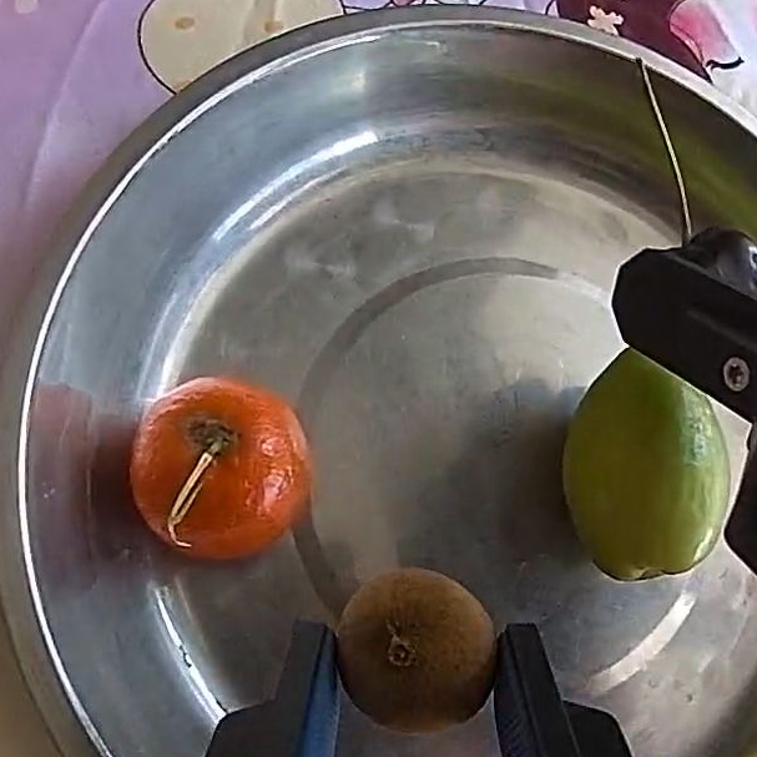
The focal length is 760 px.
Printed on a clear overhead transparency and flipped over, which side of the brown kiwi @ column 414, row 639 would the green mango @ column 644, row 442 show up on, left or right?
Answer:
left
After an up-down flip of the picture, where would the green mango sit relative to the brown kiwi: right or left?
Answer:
right
